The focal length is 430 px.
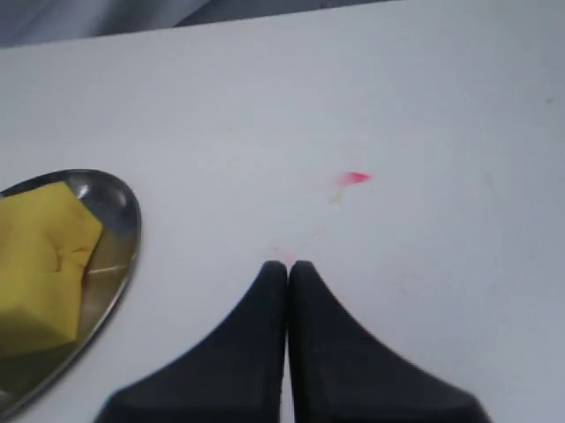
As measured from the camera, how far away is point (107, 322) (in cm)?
34.0

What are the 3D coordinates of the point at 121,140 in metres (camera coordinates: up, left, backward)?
(0.062, 0.186, -0.509)

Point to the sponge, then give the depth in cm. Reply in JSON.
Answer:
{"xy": [40, 265], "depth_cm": 32.1}

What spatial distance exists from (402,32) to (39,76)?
0.548 metres

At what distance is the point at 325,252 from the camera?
0.335m

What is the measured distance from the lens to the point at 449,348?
0.265 m

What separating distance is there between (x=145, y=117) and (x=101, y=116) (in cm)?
6.9

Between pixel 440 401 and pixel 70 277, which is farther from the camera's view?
pixel 70 277

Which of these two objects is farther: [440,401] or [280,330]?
[280,330]

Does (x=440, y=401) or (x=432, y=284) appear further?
(x=432, y=284)

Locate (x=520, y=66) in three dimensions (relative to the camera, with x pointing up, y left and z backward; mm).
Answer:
(121, -226, -416)

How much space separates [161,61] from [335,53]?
254mm

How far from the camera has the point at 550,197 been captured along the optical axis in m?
0.317

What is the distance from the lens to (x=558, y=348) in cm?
25.0

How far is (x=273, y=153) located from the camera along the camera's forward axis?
427 millimetres

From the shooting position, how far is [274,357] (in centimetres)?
7.0

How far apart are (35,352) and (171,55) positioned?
0.428m

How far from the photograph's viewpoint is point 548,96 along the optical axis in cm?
38.2
